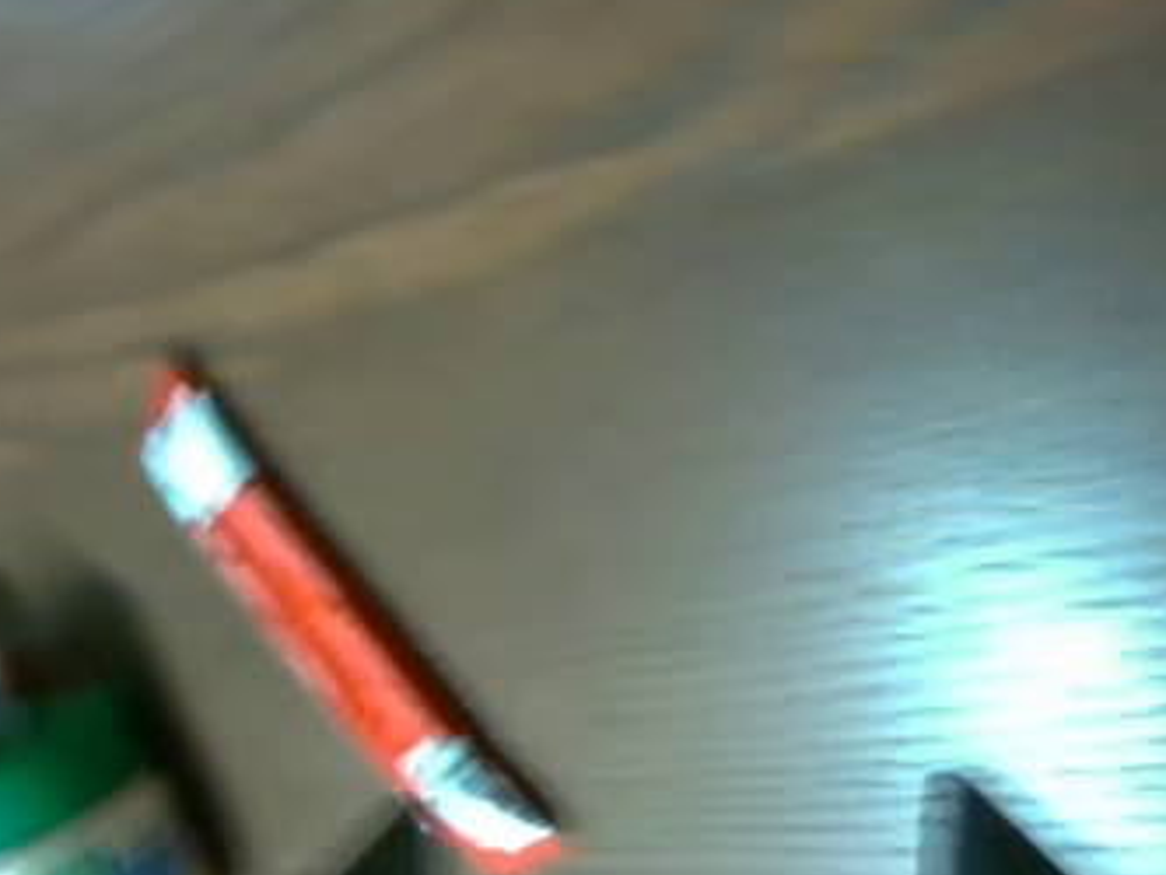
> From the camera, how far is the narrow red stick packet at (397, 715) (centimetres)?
28.3
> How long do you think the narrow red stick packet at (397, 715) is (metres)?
0.157
